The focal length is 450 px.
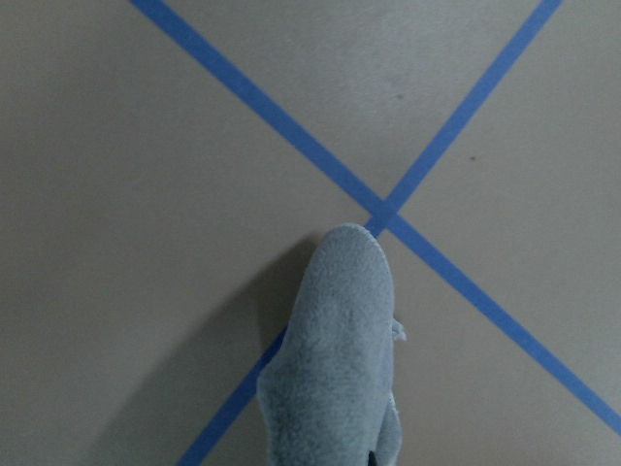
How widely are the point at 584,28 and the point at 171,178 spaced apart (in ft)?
0.797

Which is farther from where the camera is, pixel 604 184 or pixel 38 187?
pixel 604 184

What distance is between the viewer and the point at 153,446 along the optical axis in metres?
0.217

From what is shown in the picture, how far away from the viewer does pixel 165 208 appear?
20.6cm

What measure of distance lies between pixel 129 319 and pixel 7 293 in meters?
0.051

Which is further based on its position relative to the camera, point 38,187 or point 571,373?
point 571,373

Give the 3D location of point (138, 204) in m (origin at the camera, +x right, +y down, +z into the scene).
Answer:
(-0.078, -0.012, 0.202)

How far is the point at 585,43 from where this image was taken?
0.256 m

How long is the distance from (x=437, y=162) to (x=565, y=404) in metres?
0.179

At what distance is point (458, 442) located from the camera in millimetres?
264

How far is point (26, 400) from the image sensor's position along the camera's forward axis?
199 millimetres

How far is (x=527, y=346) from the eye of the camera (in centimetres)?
26.9

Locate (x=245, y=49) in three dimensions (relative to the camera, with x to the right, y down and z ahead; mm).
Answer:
(-31, -84, 207)

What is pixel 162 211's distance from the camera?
205mm

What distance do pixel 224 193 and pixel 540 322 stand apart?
0.664 ft

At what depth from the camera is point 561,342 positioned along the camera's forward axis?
0.277 m

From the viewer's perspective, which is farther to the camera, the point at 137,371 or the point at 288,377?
the point at 137,371

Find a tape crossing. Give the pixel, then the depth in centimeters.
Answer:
[383,216], 23.5 centimeters
